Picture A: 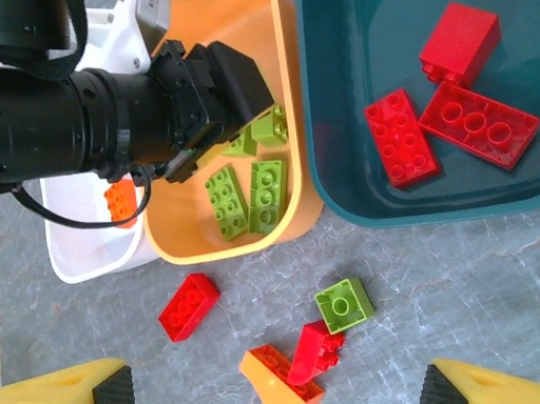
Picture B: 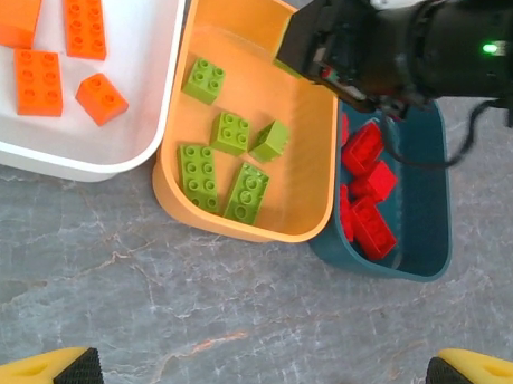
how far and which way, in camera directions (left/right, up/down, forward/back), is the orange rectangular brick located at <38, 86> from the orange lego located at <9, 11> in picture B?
1.8 centimetres right, then 5.4 centimetres down, then 1.0 centimetres forward

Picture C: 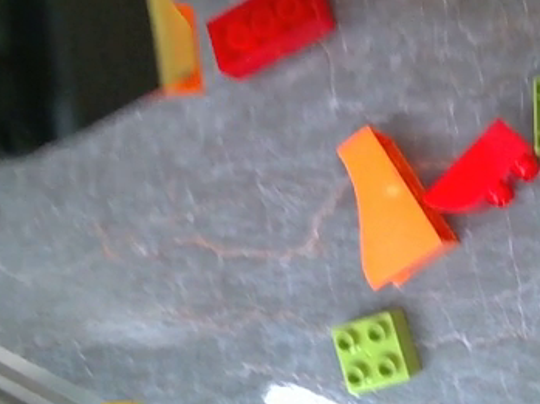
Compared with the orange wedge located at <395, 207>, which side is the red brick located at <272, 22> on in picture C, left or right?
left

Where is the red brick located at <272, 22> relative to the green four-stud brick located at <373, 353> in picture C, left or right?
left

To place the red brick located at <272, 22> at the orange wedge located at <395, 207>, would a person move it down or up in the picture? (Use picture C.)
down

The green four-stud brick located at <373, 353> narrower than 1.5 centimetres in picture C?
no

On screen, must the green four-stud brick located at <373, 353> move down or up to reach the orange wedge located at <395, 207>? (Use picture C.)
up

